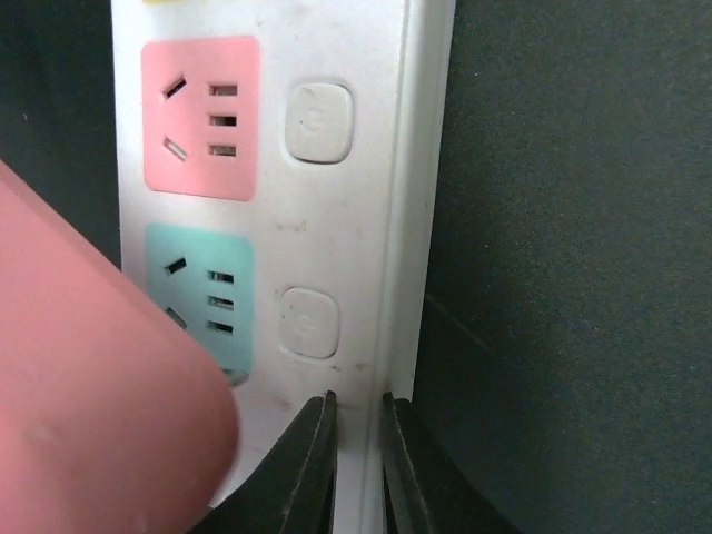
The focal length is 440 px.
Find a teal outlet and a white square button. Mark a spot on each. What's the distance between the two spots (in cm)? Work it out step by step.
Teal outlet: pixel (201, 272), depth: about 10.2 cm
White square button: pixel (319, 108), depth: about 8.3 cm
Difference across the image: about 4.3 cm
Depth difference = 10.2 - 8.3 = 1.9 cm
Distance = sqrt(difference across the image^2 + depth difference^2) = sqrt(4.3^2 + 1.9^2) = 4.7 cm
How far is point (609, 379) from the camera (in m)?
0.10
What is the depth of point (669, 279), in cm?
9.0
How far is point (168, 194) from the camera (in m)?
0.10
